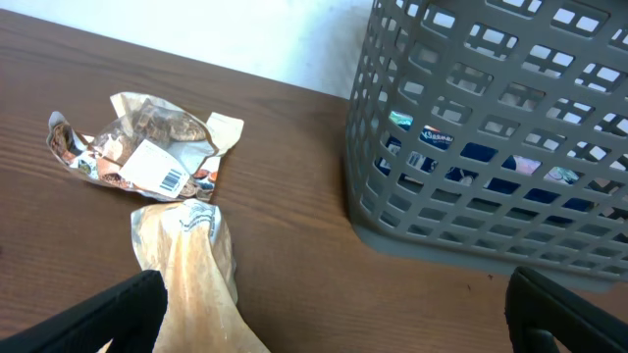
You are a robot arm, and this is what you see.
**The barcode label at pixel 151,170 on the left side of the tool? (Y/N)**
Y

**After a 7.4 cm push forward along its pointing axis, is the end effector still shy of the barcode label at pixel 151,170? (Y/N)**
Y

